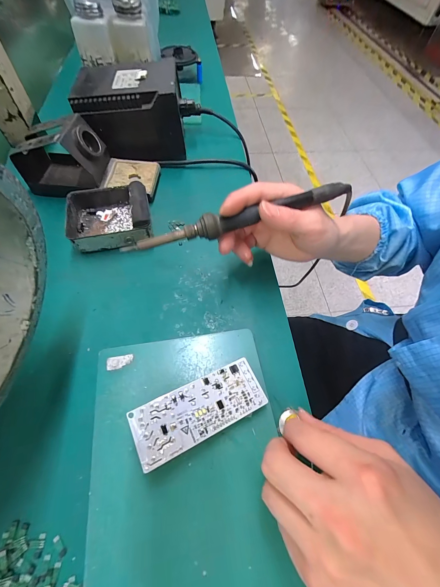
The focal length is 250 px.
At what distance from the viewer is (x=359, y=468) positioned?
126 mm

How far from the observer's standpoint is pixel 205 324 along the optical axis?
25.9 cm

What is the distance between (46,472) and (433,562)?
240 mm

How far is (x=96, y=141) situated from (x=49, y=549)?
0.40 meters

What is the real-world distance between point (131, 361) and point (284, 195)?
0.670 feet

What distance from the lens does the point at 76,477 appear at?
189 mm

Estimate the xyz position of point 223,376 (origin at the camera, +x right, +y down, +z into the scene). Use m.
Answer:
(0.003, 0.071, 0.215)

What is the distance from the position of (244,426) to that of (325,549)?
0.302 feet

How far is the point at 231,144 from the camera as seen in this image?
431 millimetres

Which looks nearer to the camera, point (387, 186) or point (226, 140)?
point (226, 140)

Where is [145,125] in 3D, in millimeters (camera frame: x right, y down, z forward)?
(-103, -232, 347)

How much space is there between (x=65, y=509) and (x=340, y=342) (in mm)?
412

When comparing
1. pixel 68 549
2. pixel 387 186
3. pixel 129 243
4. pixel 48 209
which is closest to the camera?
pixel 68 549

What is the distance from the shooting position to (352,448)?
139 millimetres

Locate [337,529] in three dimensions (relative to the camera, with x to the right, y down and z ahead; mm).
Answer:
(55, 111, 118)

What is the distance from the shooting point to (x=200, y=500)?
0.18m

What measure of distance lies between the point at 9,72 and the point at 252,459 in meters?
0.50

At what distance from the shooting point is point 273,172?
171.9 centimetres

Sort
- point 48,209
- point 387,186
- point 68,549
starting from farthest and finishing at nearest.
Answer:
point 387,186, point 48,209, point 68,549

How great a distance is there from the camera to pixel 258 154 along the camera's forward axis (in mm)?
1652

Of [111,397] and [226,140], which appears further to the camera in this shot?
[226,140]

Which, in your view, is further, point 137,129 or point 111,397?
point 137,129

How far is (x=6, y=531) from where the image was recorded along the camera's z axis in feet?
0.56
